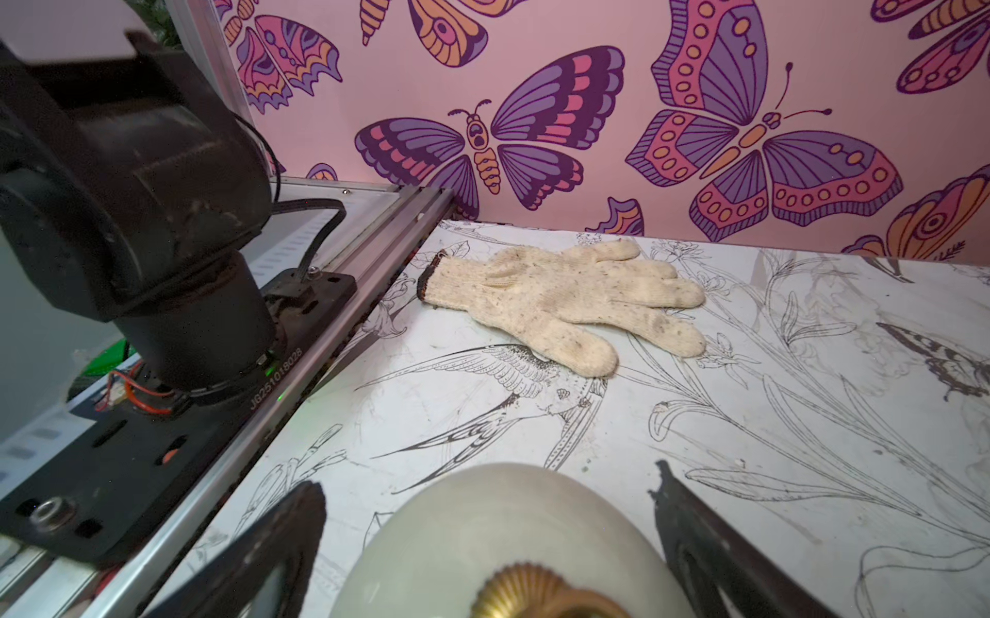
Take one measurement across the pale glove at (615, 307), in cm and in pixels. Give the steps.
Physical size ≈ 17.5 cm
Opposite edges: (472, 317), (702, 302)
Size in pixels = sqrt((702 - 472)^2 + (317 - 302)^2) = 230 px
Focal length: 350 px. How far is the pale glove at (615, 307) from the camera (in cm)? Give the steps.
Depth = focal length * physical size / size in pixels = 350 * 17.5 / 230 = 26.6 cm
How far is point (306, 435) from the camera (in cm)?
19.1
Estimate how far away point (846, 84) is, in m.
0.318
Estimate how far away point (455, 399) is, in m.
0.207
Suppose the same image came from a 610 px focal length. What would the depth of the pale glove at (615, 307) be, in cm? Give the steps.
Depth = focal length * physical size / size in pixels = 610 * 17.5 / 230 = 46.4 cm
